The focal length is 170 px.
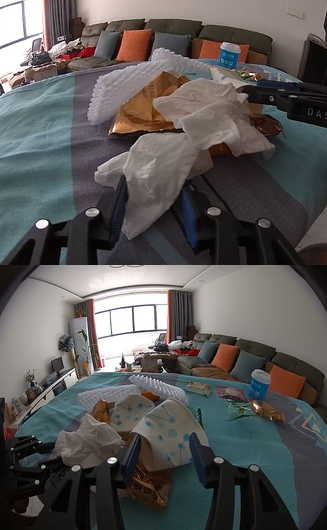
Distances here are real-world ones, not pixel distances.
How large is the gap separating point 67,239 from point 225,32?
5.703 ft

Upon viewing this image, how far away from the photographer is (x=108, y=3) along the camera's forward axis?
2.179 metres

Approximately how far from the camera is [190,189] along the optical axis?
0.098 meters

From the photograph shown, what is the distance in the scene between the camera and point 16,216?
85mm

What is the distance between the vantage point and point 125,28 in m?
1.915

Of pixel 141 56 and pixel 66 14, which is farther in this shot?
pixel 66 14

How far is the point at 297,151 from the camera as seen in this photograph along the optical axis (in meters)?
0.169

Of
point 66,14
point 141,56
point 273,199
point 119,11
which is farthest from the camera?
point 66,14

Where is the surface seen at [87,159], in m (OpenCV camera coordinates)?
(-0.069, 0.024, 0.145)

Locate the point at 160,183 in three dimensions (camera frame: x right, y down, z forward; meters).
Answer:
(-0.001, 0.031, 0.102)

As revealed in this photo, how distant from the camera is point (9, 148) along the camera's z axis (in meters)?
0.142

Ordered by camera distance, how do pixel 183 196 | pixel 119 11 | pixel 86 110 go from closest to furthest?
pixel 183 196
pixel 86 110
pixel 119 11

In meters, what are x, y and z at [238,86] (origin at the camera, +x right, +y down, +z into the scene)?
(0.082, -0.051, 0.172)

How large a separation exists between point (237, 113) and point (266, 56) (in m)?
1.414

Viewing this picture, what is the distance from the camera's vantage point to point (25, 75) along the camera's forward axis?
1242mm

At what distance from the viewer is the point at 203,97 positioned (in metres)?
0.140

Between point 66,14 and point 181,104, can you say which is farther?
point 66,14

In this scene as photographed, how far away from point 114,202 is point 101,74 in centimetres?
32.1

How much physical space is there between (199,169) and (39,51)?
13.881ft

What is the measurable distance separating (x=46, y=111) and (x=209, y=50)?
1418mm

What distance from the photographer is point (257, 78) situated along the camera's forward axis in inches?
15.17

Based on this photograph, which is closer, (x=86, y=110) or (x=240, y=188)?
(x=240, y=188)

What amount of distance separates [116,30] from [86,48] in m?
0.599
